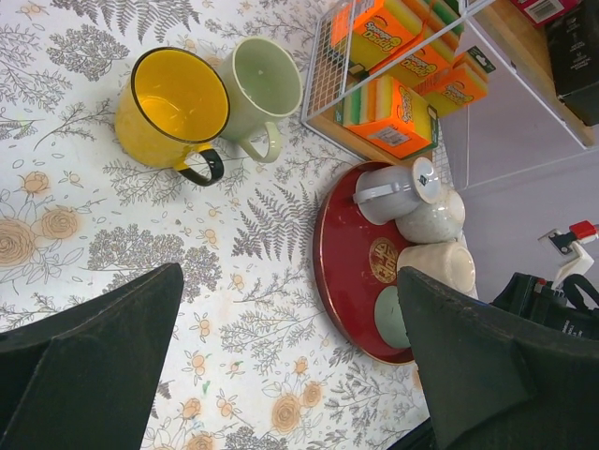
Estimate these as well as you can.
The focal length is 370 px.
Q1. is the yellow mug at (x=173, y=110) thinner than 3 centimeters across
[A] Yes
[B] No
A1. B

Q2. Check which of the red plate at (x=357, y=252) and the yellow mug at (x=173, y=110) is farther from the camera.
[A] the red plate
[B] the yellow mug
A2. A

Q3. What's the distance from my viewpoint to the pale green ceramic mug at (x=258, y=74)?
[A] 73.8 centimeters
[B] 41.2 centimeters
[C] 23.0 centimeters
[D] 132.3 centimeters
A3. B

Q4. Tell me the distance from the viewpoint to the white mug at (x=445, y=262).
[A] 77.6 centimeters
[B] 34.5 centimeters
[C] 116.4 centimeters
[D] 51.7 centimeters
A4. D

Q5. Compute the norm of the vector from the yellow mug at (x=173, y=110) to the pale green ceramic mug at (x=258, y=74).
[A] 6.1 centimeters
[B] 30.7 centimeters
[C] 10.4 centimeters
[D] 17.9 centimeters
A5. C

